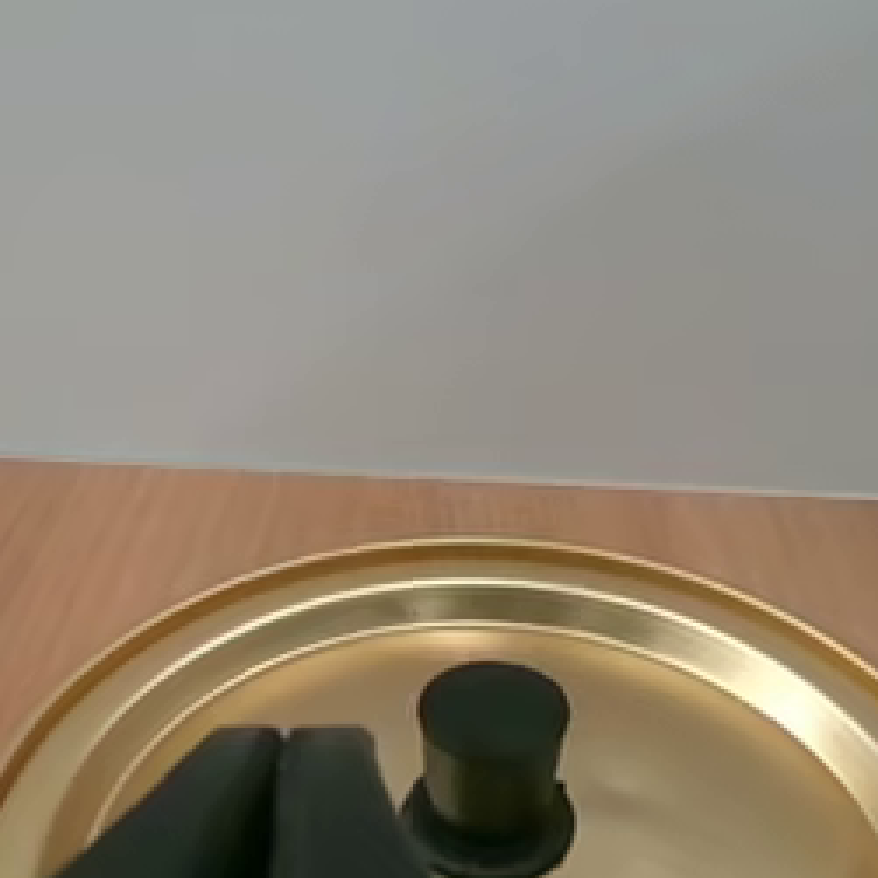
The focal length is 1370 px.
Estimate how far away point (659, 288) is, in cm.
41.5
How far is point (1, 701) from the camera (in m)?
0.345
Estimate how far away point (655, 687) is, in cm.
25.8
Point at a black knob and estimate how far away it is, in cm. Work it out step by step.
Pixel: (487, 809)
Edges: (425, 773), (557, 773)
Span in the image = 557 − 425 = 132 px
Actual span ≈ 2.0 cm
Distance = focal length × actual span / span in the image = 1370 × 2.0 / 132 = 20.8 cm
